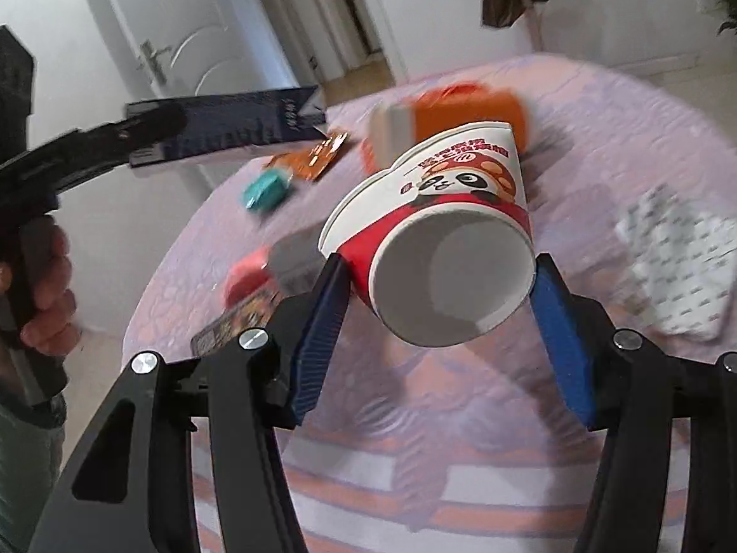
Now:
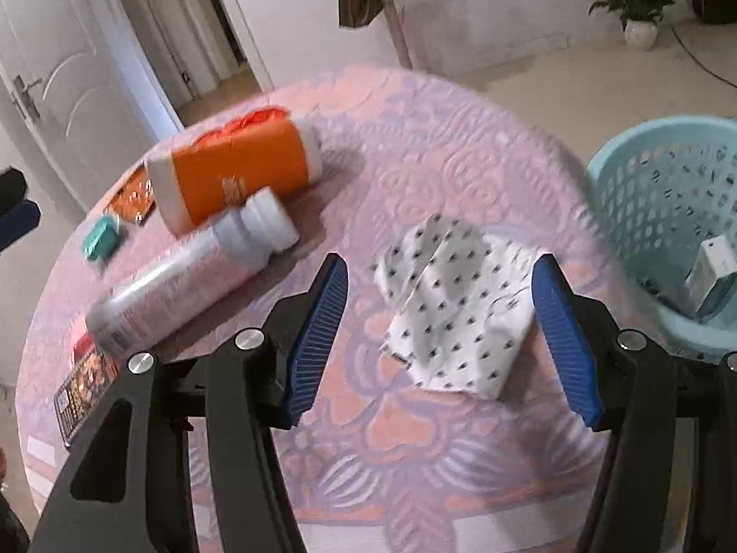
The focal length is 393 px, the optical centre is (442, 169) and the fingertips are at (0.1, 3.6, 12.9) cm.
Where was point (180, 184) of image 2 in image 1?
[415, 135]
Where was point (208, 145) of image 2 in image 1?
[446, 103]
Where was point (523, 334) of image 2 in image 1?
[732, 286]
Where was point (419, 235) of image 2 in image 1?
[650, 198]
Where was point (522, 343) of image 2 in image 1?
[732, 294]
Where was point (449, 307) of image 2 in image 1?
[672, 263]
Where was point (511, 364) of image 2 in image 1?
[726, 310]
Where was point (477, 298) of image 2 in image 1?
[690, 258]
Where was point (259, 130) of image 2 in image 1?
[485, 97]
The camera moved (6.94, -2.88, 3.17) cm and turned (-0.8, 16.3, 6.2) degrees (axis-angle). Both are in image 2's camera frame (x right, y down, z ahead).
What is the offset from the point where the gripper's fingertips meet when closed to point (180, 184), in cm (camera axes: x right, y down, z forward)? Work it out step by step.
Same point in image 1: (415, 135)
Lens distortion: too large to triangulate
Estimated depth ≈ 19.3 cm
Right of the camera ≈ -15.4 cm
Down from the camera ≈ 0.9 cm
From the fingertips = (right, down, depth) − fingertips = (-15.4, 0.9, 19.3) − (0.1, 3.6, 12.9) = (-15.5, -2.7, 6.4) cm
Between the fingers? no
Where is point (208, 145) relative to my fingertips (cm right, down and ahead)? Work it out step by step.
Same point in image 1: (446, 103)
Lens distortion: too large to triangulate
Estimated depth ≈ 20.6 cm
Right of the camera ≈ -14.1 cm
Down from the camera ≈ -1.4 cm
From the fingertips = (right, down, depth) − fingertips = (-14.1, -1.4, 20.6) − (0.1, 3.6, 12.9) = (-14.2, -5.0, 7.7) cm
Between the fingers? no
